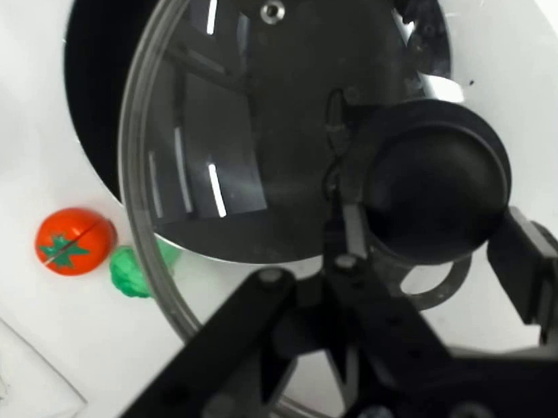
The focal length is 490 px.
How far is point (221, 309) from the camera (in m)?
0.107
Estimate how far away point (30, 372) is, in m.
0.462
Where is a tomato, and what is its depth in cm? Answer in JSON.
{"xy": [74, 241], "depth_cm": 39.3}
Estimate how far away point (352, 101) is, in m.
0.214
